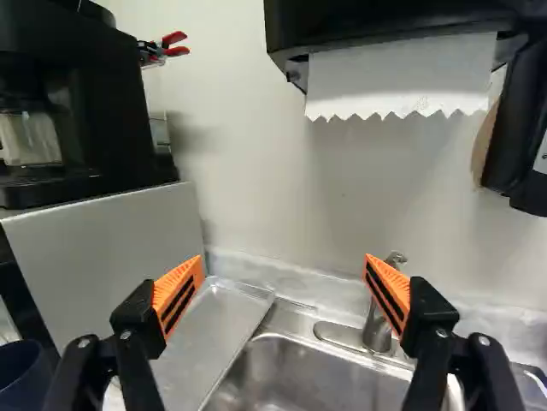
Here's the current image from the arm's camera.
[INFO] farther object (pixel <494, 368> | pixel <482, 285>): pixel <482, 285>
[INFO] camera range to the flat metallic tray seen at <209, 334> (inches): 18
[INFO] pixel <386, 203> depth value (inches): 18
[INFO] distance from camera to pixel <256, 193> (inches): 22
